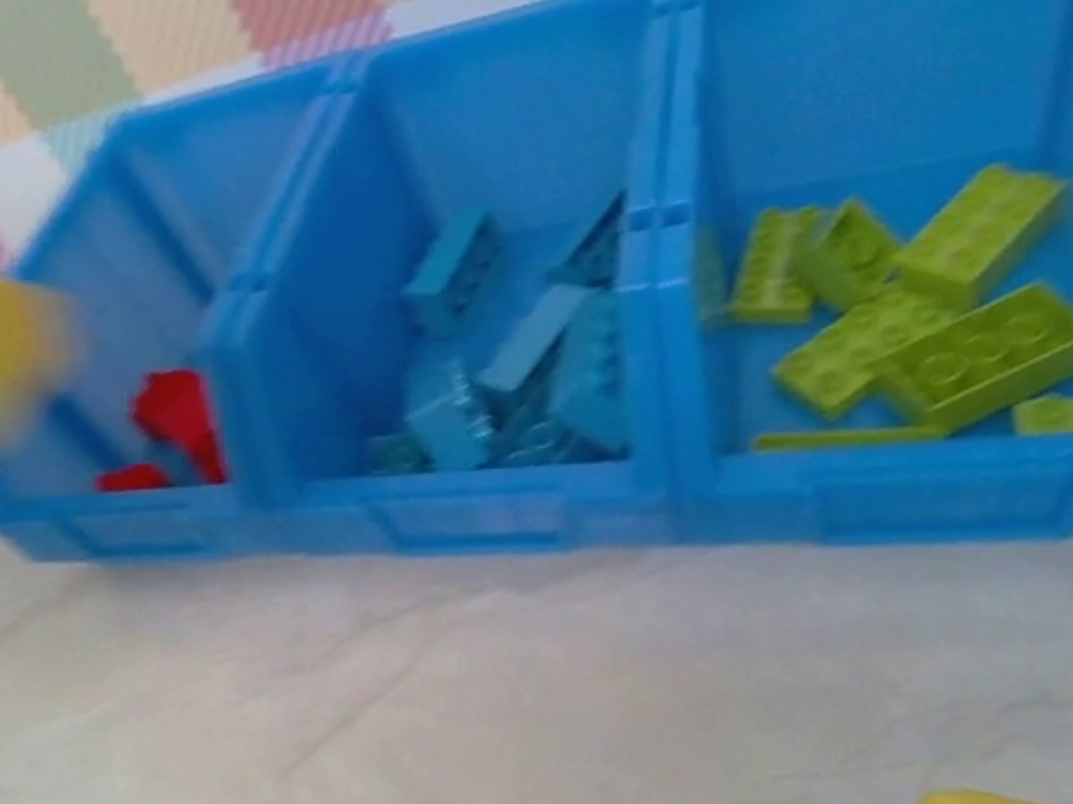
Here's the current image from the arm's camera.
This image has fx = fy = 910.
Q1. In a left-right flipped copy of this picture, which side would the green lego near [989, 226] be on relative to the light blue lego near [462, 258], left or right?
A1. left

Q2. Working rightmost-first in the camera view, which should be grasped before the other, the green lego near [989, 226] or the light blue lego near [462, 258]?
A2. the green lego

